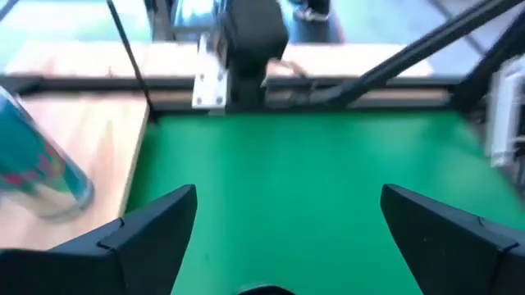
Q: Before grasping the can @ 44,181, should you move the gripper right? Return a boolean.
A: False
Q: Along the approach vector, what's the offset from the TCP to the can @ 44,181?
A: 0.090 m
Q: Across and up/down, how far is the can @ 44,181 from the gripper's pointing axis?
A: Left 0.185 m / down 0.039 m
